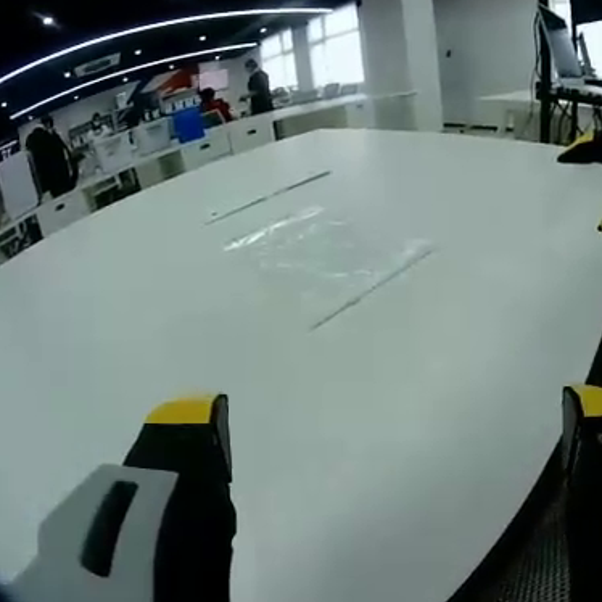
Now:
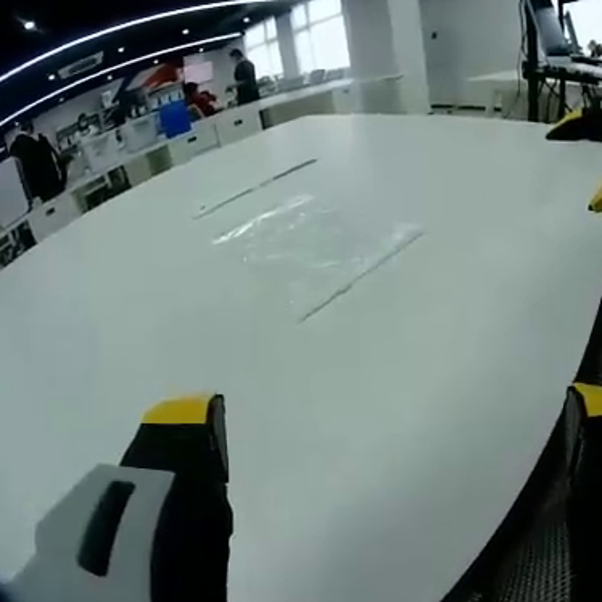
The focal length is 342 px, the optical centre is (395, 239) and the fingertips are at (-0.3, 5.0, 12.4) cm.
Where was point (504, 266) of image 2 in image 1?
[512, 286]
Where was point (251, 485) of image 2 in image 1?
[255, 486]
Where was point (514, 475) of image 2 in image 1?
[515, 489]
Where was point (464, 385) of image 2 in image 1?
[469, 400]
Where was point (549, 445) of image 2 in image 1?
[550, 462]
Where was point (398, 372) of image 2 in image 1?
[404, 384]
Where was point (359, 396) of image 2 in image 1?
[365, 406]
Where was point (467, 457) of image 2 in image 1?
[470, 470]
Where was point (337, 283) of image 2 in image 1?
[347, 295]
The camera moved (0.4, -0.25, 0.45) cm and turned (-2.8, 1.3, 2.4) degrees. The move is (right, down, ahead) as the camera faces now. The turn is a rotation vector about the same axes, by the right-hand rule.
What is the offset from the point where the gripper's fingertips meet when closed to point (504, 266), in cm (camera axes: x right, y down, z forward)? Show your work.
In image 1: (512, 286)
Lens distortion: small
With the camera's turn undone = (512, 286) rotated by (2.8, -1.3, -2.4) degrees = (504, 264)
Shift in y = 264 − 266 = -2 px, too small to triangulate
Depth by eye ≈ 31.3 cm
Right of the camera ≈ 10.4 cm
Down from the camera ≈ 2.6 cm
From the fingertips = (right, down, depth) − fingertips = (10.4, 2.6, 31.3) − (-0.3, 5.0, 12.4) = (10.7, -2.4, 18.9) cm
Between the fingers? no
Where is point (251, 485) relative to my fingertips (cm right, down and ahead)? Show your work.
In image 1: (255, 486)
Lens distortion: too large to triangulate
Depth by eye ≈ 15.3 cm
Right of the camera ≈ -8.6 cm
Down from the camera ≈ 14.8 cm
From the fingertips = (right, down, depth) − fingertips = (-8.6, 14.8, 15.3) − (-0.3, 5.0, 12.4) = (-8.3, 9.8, 2.9) cm
Between the fingers? no
